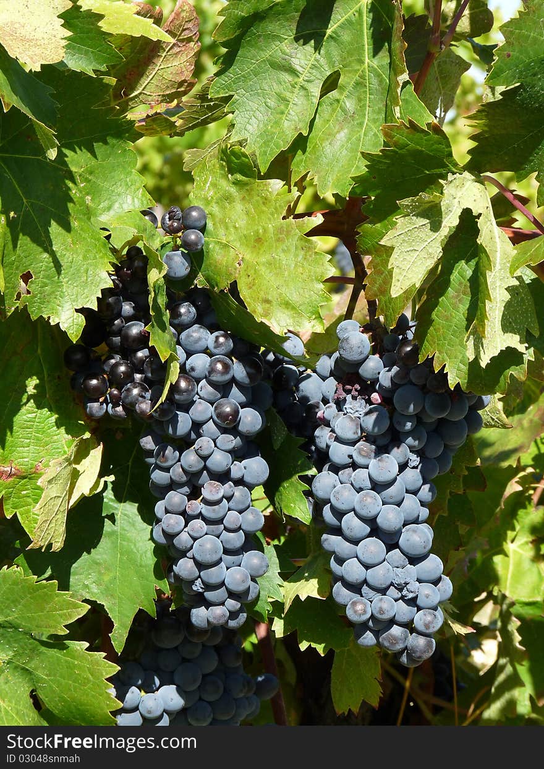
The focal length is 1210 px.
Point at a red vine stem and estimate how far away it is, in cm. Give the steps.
Location: (271, 669)
Edges: (260, 622), (283, 725)
Apparent size = sqrt((283 - 260)^2 + (725 - 622)^2) = 106 px
Physical size ≈ 6.2 cm
Distance = focal length * physical size / apparent size = 1210 * 6.2 / 106 = 70.8 cm
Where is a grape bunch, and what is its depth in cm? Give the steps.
Location: (187, 433)
Edges: (129, 249), (243, 621)
Apparent size = sqrt((243 - 129)^2 + (621 - 249)^2) = 389 px
Physical size ≈ 18.4 cm
Distance = focal length * physical size / apparent size = 1210 * 18.4 / 389 = 57.2 cm
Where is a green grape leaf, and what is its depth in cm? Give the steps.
Location: (110, 542)
Edges: (114, 645), (126, 430)
Apparent size = sqrt((126 - 114)^2 + (645 - 430)^2) = 215 px
Physical size ≈ 10.9 cm
Distance = focal length * physical size / apparent size = 1210 * 10.9 / 215 = 61.3 cm
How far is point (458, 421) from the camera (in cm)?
57.4
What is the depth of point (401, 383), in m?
0.564
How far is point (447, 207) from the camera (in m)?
0.539
